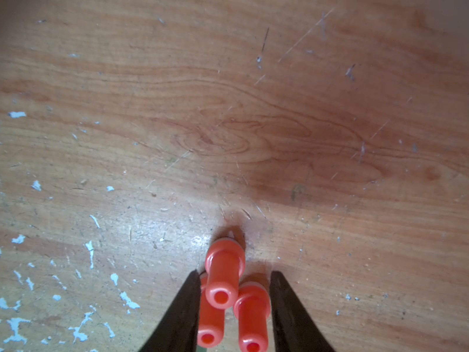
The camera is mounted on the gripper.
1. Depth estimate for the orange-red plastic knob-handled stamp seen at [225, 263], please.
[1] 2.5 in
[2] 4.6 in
2
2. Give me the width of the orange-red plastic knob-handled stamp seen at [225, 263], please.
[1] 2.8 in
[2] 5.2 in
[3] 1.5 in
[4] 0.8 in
4
